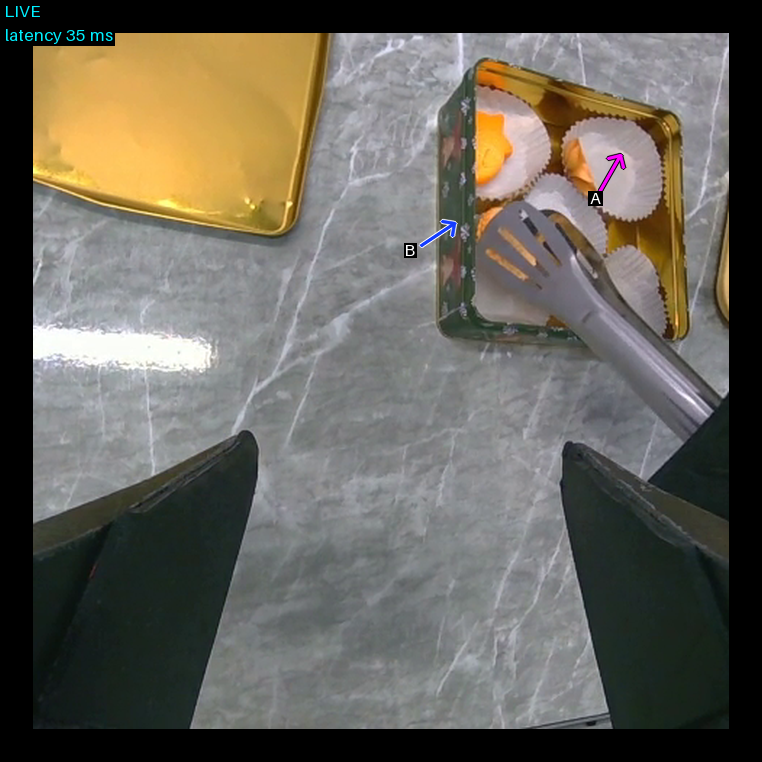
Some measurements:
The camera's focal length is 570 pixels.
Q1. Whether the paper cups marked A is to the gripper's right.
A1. yes

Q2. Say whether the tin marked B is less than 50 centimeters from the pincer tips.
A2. yes

